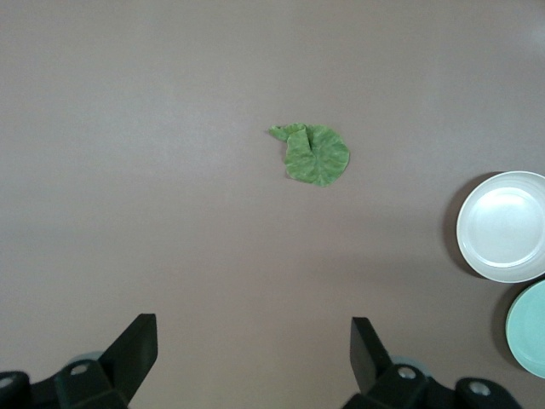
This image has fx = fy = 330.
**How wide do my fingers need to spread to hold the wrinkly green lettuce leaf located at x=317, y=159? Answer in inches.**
4.3 inches

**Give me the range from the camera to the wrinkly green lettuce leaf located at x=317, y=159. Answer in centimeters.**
59.0 centimeters

